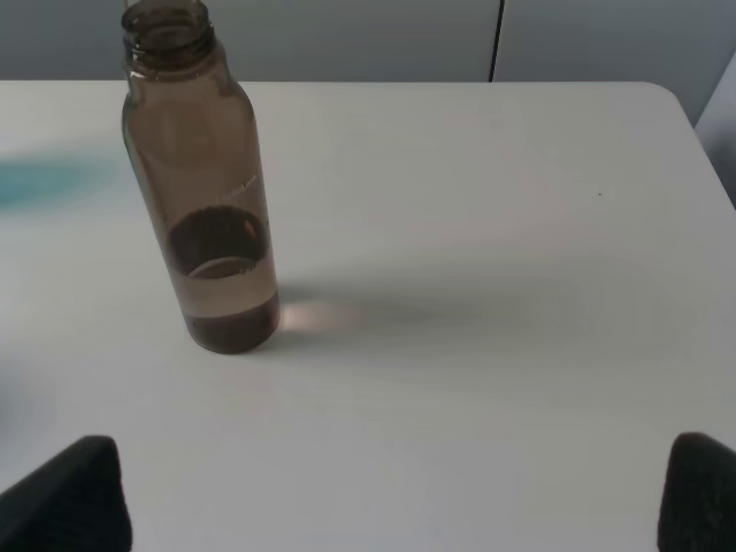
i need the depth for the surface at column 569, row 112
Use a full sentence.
The z-distance from the camera to the surface at column 569, row 112 is 63.1 centimetres.
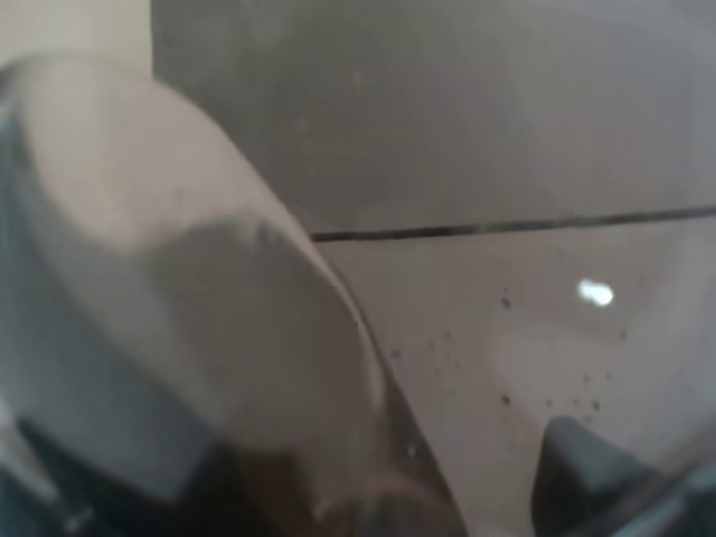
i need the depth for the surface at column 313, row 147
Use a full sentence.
The z-distance from the camera to the surface at column 313, row 147 is 34.2 centimetres.
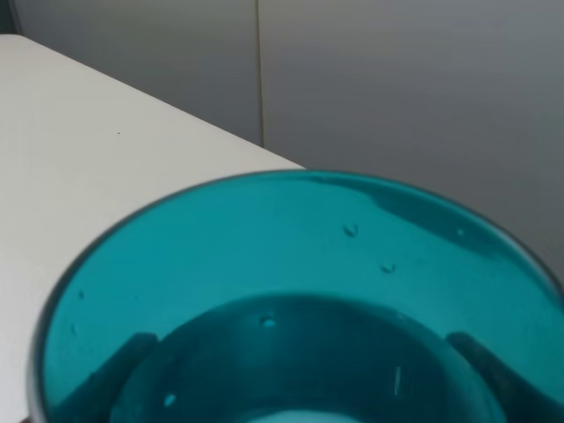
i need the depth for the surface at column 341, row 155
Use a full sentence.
The z-distance from the camera to the surface at column 341, row 155 is 45.6 centimetres.
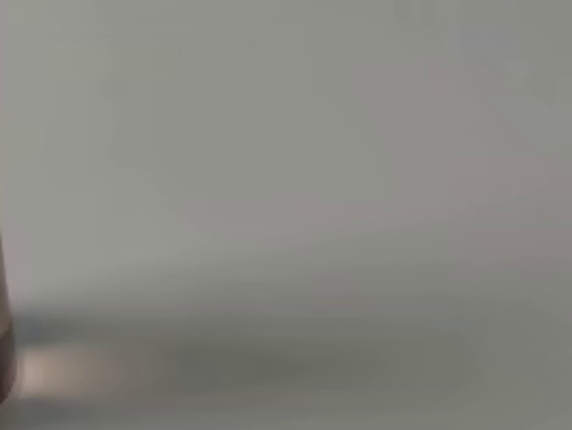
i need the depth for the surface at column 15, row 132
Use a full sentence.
The z-distance from the camera to the surface at column 15, row 132 is 56.0 centimetres.
